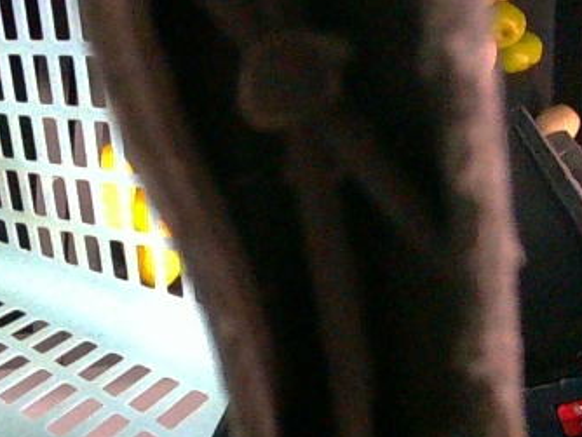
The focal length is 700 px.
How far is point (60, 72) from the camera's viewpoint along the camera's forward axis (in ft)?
0.945

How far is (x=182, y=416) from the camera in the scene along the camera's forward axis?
0.265m

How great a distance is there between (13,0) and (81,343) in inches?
5.90

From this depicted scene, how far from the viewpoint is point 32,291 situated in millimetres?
328

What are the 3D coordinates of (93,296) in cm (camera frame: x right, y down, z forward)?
(-9.4, 3.7, 32.2)

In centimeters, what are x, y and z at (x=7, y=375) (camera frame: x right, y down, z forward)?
(-11.8, 6.6, 27.9)

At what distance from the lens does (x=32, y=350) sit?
0.295 metres

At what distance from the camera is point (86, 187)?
31.0 cm

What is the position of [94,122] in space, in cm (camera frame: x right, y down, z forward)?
(-8.3, -4.1, 29.1)

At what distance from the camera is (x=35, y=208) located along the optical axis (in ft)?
1.075

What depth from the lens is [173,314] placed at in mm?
304

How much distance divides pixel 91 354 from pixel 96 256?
0.049 m

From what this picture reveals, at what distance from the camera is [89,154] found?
0.976 feet

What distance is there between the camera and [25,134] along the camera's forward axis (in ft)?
1.031
